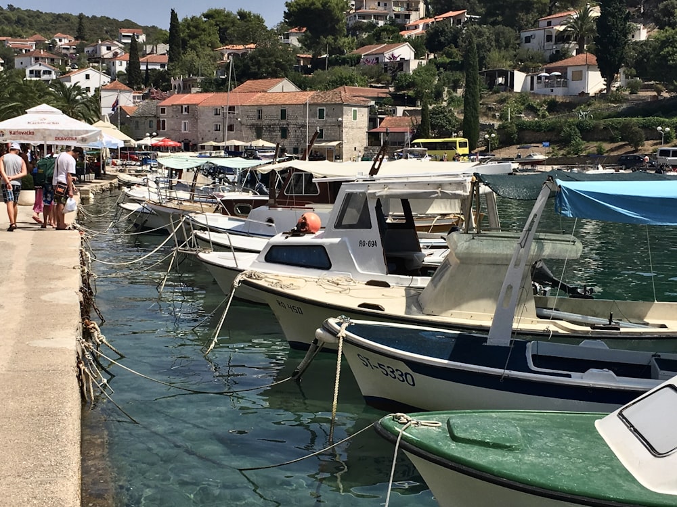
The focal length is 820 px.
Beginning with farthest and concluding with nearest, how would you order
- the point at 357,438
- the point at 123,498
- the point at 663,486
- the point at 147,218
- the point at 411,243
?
1. the point at 147,218
2. the point at 411,243
3. the point at 357,438
4. the point at 123,498
5. the point at 663,486

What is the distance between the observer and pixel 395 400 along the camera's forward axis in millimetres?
9969

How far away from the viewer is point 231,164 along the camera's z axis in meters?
31.0

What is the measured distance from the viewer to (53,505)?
5.85 meters

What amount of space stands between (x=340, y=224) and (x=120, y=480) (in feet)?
22.2

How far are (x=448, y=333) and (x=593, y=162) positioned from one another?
65.9 meters

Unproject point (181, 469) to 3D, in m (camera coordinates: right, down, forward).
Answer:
(-1.71, 2.37, 8.91)

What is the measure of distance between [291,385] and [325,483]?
11.2 ft

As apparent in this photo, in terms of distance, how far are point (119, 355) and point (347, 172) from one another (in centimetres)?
794

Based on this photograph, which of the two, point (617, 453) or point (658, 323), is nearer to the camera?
point (617, 453)

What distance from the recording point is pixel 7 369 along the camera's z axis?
877 cm

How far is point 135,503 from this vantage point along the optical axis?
8.05 meters

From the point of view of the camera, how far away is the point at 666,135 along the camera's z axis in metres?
74.2

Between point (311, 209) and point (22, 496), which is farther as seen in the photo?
point (311, 209)

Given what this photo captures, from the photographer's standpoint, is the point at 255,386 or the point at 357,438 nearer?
the point at 357,438

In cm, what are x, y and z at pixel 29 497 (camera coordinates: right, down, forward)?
(-224, 177, 591)

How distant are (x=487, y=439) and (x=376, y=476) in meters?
2.58

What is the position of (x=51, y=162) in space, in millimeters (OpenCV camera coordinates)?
(-7111, -2258, 20219)

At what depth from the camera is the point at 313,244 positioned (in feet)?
47.5

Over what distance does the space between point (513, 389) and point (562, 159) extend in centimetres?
6867

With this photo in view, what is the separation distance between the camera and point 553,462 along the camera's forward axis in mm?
6250

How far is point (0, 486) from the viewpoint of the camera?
19.9 feet

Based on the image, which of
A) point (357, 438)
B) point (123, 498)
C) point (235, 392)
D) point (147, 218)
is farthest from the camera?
point (147, 218)
